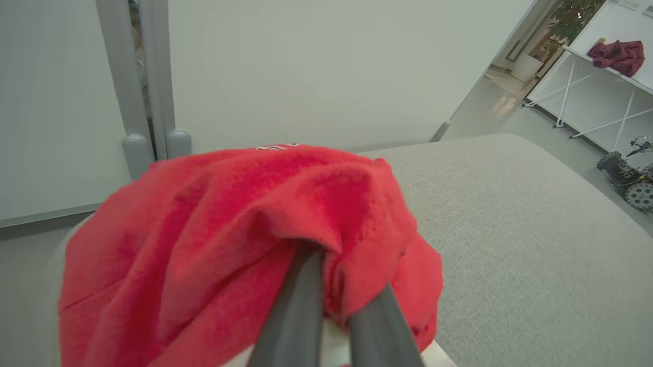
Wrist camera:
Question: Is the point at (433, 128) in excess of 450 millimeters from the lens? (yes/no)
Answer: Yes.

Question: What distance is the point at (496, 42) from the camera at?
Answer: 763 millimeters.

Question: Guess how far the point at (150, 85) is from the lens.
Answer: 408 millimeters.

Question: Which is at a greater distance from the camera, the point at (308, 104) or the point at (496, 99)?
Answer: The point at (496, 99).

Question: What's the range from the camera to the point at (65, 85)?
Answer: 344 millimeters.

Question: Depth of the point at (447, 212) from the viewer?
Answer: 321 millimeters.

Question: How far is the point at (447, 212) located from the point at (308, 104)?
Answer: 418 millimeters.

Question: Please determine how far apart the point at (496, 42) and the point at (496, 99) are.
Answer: 2335 millimeters.

